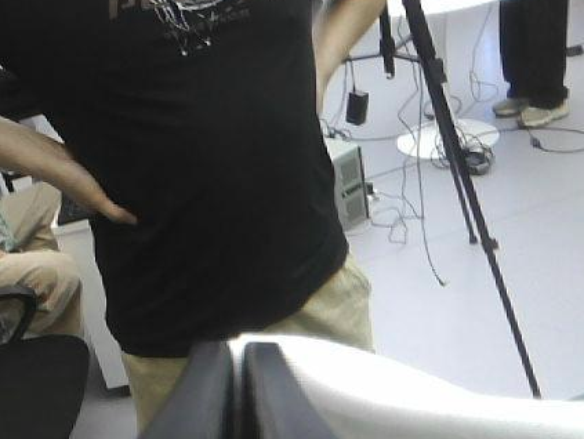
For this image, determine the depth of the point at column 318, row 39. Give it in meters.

Looks like 0.982 m.

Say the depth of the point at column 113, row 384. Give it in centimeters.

I'd say 261.1 cm.

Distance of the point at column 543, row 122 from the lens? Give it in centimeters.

Its depth is about 376.0 cm.

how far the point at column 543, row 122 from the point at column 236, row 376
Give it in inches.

Roughly 154.6 in in a straight line.

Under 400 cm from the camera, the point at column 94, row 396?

Yes.

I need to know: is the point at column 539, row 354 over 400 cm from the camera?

No.

